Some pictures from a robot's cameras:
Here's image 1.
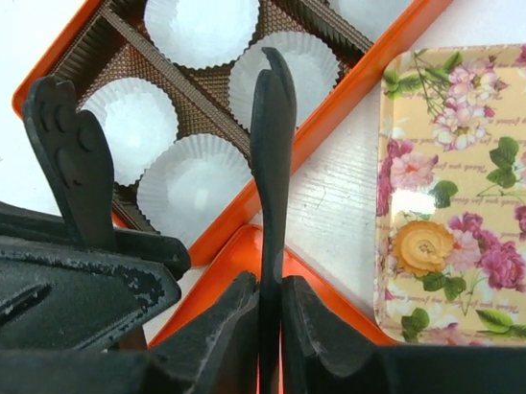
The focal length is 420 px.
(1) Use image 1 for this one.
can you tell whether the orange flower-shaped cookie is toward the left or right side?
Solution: right
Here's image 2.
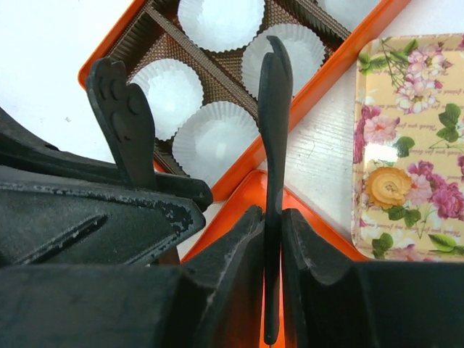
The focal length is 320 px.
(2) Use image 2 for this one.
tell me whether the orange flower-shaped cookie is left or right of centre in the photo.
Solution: right
